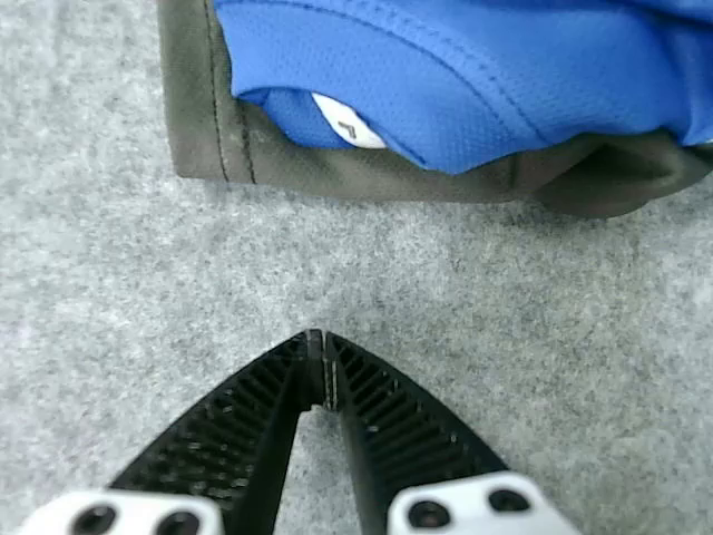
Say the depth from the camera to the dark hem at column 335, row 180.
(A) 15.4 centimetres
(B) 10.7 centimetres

(A) 15.4 centimetres

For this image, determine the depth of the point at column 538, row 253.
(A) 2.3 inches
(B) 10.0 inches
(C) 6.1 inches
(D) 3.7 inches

(C) 6.1 inches

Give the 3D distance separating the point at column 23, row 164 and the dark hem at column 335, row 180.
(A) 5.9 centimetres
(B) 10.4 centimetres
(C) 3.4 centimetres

(B) 10.4 centimetres

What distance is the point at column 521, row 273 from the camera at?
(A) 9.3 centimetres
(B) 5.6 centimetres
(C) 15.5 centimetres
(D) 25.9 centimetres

(C) 15.5 centimetres

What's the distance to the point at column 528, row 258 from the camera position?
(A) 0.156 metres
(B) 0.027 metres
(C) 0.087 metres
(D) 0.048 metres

(A) 0.156 metres

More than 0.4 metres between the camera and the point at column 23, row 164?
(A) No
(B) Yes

(A) No

